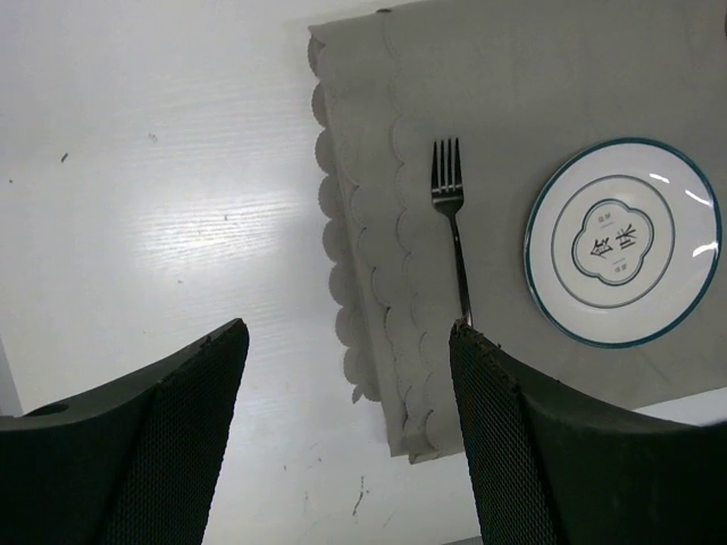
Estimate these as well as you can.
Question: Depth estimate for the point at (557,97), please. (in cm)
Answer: It's 36.5 cm away.

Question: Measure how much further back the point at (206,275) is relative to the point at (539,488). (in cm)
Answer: 29.4 cm farther.

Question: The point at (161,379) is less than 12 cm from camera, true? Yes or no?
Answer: yes

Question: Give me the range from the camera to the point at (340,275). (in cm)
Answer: The point at (340,275) sits about 38.0 cm away.

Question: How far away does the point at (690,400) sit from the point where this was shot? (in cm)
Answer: Roughly 43.6 cm.

